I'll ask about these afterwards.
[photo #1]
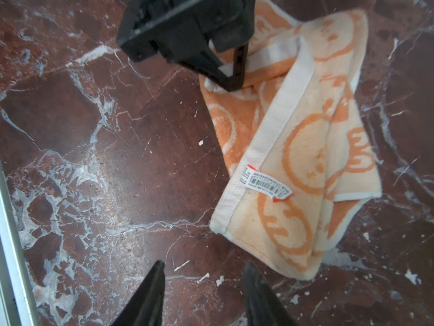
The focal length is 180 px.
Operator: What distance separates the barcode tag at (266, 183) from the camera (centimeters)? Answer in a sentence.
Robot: The barcode tag at (266, 183) has a depth from the camera of 13.0 cm.
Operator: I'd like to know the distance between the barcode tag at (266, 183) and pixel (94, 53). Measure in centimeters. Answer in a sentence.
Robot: A string stretched from the barcode tag at (266, 183) to pixel (94, 53) would measure 20.7 cm.
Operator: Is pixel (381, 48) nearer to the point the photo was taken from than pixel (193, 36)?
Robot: No.
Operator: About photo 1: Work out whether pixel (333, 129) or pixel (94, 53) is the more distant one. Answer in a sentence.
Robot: Of pixel (333, 129) and pixel (94, 53), the one with the larger depth is pixel (94, 53).
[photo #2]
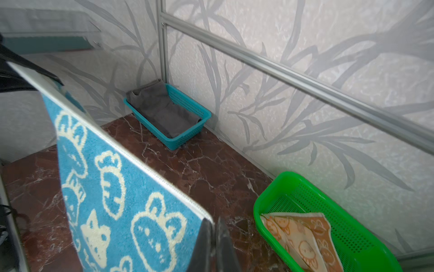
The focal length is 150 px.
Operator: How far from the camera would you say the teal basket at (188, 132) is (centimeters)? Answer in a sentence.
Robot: The picture puts the teal basket at (188, 132) at a depth of 62.7 cm.
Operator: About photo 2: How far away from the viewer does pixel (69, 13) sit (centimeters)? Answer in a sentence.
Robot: The camera depth at pixel (69, 13) is 51.6 cm.
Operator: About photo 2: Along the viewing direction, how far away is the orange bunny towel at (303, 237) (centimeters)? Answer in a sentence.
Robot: The orange bunny towel at (303, 237) is at a depth of 48.3 cm.
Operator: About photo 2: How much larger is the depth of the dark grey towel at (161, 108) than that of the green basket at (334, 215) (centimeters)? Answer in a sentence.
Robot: The depth of the dark grey towel at (161, 108) exceeds that of the green basket at (334, 215) by 29.3 cm.
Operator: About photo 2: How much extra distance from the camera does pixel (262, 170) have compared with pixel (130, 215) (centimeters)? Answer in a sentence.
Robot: From the viewpoint, pixel (262, 170) is farther than pixel (130, 215) by approximately 55.4 cm.
